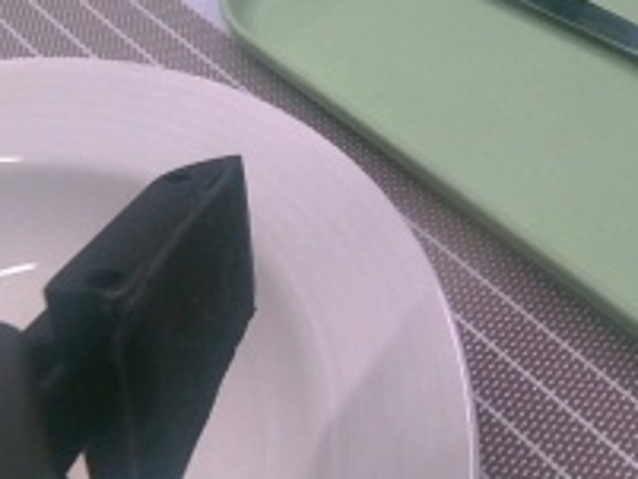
What is the depth value of point (499, 420)?
Around 15.3 cm

Between point (115, 464) and point (315, 58), which is at greater depth?
Point (315, 58)

How far does point (315, 58) sit from point (115, 464)?
Around 17.0 cm

What is the true 3D distance from point (598, 385) to point (598, 268)?
Around 3.1 cm

depth check: point (598, 268) vs point (303, 388), which is farther
Point (598, 268)

